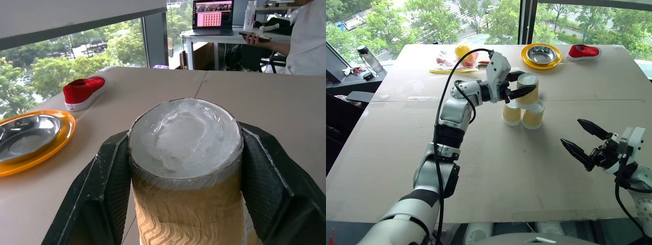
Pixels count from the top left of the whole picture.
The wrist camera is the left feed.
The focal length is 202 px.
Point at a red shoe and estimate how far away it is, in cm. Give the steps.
Position in the image: (84, 91)
Edges: (82, 78), (88, 107)
Size in the image = √((88 - 82)² + (107 - 78)²) = 30 px
Physical size ≈ 8.8 cm
Distance from the camera = focal length · physical size / size in the image = 202 · 8.8 / 30 = 59.3 cm
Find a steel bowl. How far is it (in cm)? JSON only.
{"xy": [23, 136], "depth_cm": 44.7}
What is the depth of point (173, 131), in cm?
9.1
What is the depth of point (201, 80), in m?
0.646
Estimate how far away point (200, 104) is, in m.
0.104
